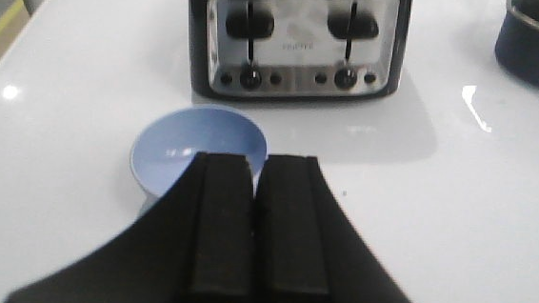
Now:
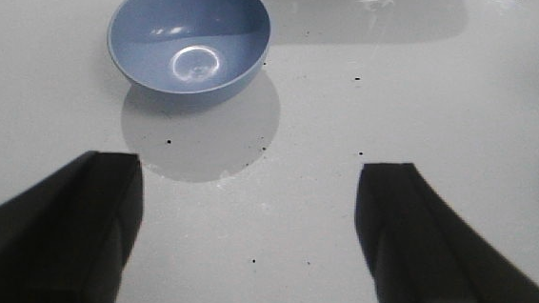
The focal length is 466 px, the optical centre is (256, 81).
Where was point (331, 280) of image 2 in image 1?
out of view
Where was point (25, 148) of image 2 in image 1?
[48, 259]
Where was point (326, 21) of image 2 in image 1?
[315, 146]
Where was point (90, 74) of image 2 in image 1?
[110, 193]
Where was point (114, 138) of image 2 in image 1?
hidden
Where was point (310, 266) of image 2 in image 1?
out of view
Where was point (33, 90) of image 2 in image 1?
[59, 208]
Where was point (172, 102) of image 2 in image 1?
hidden
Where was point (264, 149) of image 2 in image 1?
hidden
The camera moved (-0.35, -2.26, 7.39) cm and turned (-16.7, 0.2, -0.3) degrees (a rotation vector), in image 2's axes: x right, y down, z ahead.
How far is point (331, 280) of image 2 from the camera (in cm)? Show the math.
Match in image 1: out of view, so can't triangulate
Depth ~ 32.0 cm
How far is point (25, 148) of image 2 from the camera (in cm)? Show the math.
Match in image 1: (48, 259)
Lens distortion: small
Without the rotation = (48, 259) rotated by (16.7, -0.2, 0.3) degrees = (59, 114)
Parallax in x = 59 - 25 = 34 px
Pixels from centre = 59 - 256 = -197 px
Depth = (focal length * move right - pixels from centre * move ahead) / parallax = (466 * (-0.35) - (-197) * 7.39) / 34 = (-163.1 - (-1455.83)) / 34 = 1292.73 / 34 = 38.0 cm
